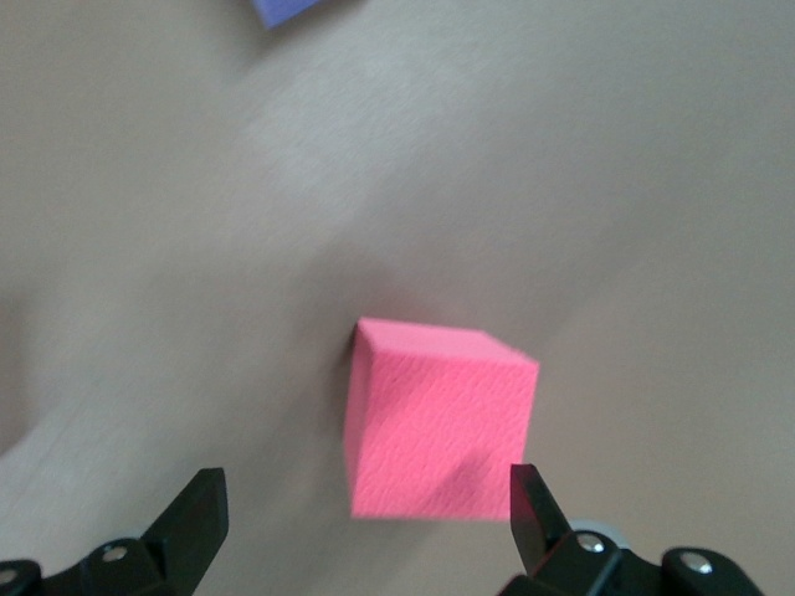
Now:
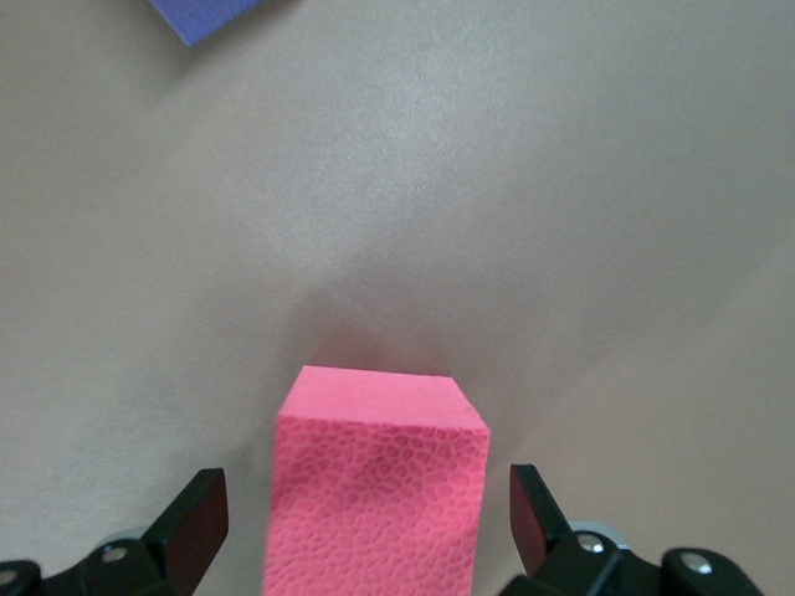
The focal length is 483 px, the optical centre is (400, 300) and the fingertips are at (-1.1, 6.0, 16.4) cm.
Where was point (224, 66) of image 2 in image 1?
[298, 49]
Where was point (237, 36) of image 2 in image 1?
[311, 23]
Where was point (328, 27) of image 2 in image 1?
[391, 22]
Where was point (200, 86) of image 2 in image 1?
[277, 65]
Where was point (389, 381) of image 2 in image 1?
[437, 331]
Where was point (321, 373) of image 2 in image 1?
[379, 323]
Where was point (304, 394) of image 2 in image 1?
[377, 337]
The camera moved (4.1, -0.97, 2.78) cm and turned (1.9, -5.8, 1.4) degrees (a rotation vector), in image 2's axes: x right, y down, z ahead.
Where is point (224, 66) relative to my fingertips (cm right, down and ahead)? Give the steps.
In image 1: (298, 49)
Lens distortion: small
Without the rotation = (298, 49) rotated by (-1.9, 5.8, -1.4) degrees = (344, 75)
Shift in x = 344 - 224 = 120 px
Pixels from centre = 344 - 400 = -56 px
Depth = (focal length × move right - pixels from centre × move ahead) / shift = (483 × 4.1 - (-56) × 2.78) / 120 = (1980.3 - (-155.68)) / 120 = 2135.98 / 120 = 17.8 cm
Right of the camera = (x - centre x) × depth / focal length = (224 - 400) × 17.8 / 483 = -6.5 cm
Down from the camera = (y - centre y) × depth / focal length = (66 - 300) × 17.8 / 483 = -8.6 cm
From the fingertips = (right, down, depth) - fingertips = (-6.5, -8.6, 17.8) - (-1.1, 6.0, 16.4) = (-5.4, -14.6, 1.4) cm
Between the fingers? no
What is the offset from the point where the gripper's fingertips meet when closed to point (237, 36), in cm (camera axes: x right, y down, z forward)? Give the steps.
In image 1: (311, 23)
Lens distortion: small
Without the rotation = (311, 23) rotated by (-1.9, 5.8, -1.4) degrees = (356, 49)
Shift in x = 356 - 237 = 119 px
Pixels from centre = 356 - 400 = -44 px
Depth = (focal length × move right - pixels from centre × move ahead) / shift = (483 × 4.1 - (-44) × 2.78) / 119 = (1980.3 - (-122.32)) / 119 = 2102.62 / 119 = 17.7 cm
Right of the camera = (x - centre x) × depth / focal length = (237 - 400) × 17.7 / 483 = -6.0 cm
Down from the camera = (y - centre y) × depth / focal length = (36 - 300) × 17.7 / 483 = -9.7 cm
From the fingertips = (right, down, depth) - fingertips = (-6.0, -9.7, 17.7) - (-1.1, 6.0, 16.4) = (-4.9, -15.7, 1.3) cm
Between the fingers? no
